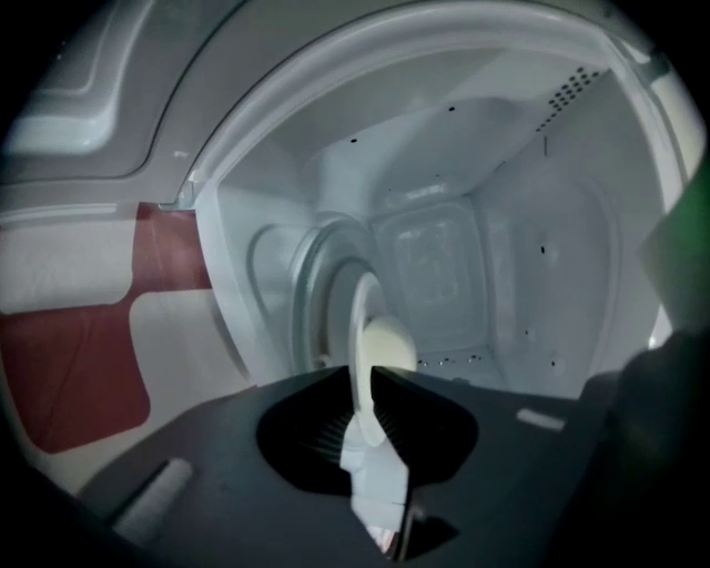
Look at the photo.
Question: Is the point at (456, 261) or is the point at (211, 318) the farther one from the camera?
Answer: the point at (456, 261)

Question: More than 3 in between the camera and the point at (347, 276)?
Answer: yes

Question: Which is at a greater distance from the camera, the point at (443, 286) or the point at (215, 357)?
Answer: the point at (443, 286)

Question: Distance, the point at (456, 261) to the point at (426, 166)?
Answer: 7 in

Question: Which one is deeper in the image, the point at (487, 353) or the point at (426, 166)?
Answer: the point at (487, 353)

Question: Estimate, in the real 3D scene, the distance from the point at (347, 276) to the point at (443, 286).
Answer: 8 in

